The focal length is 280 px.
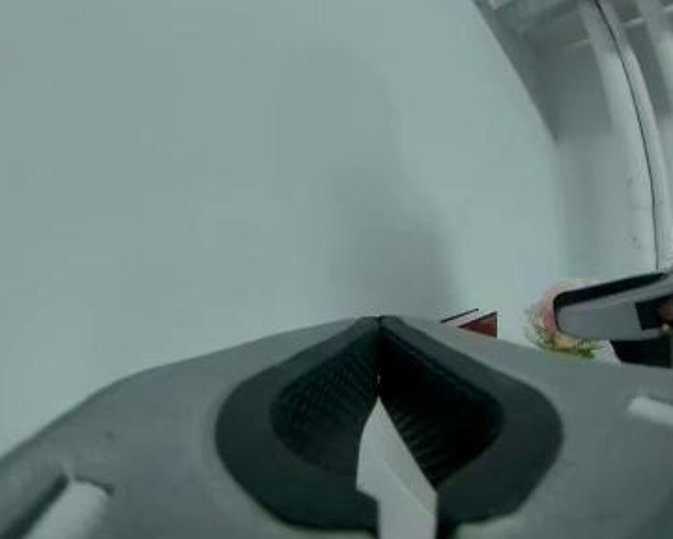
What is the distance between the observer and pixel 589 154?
727mm

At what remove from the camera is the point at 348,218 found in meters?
0.421

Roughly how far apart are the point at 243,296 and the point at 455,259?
15.80 inches

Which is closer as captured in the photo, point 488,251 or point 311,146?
point 311,146

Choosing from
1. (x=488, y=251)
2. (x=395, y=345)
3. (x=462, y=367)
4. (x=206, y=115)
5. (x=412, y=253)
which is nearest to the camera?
(x=462, y=367)

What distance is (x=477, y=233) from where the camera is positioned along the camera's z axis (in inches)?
22.69

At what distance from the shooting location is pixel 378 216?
446mm

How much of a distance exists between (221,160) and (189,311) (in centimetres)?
18.7

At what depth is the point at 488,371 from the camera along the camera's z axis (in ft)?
0.217

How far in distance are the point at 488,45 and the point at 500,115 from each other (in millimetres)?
245

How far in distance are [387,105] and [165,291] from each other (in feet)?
1.453

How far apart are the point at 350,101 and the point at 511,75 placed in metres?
0.685

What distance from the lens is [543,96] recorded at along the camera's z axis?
0.763 meters

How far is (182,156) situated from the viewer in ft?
1.005

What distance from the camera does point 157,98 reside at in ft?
0.916

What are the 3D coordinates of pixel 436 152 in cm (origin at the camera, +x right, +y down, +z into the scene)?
(19.8, -22.7, 50.0)

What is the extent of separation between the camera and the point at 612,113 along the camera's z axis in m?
0.502

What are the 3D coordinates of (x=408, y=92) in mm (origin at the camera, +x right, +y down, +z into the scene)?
(133, -335, 453)

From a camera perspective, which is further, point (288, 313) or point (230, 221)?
point (288, 313)

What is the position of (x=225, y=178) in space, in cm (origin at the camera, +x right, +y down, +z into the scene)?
(-14.2, -10.7, 33.4)

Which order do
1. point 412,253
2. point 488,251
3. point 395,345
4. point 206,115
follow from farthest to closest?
point 488,251
point 412,253
point 206,115
point 395,345

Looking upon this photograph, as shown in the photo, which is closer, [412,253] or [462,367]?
[462,367]

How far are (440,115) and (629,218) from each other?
0.653 meters
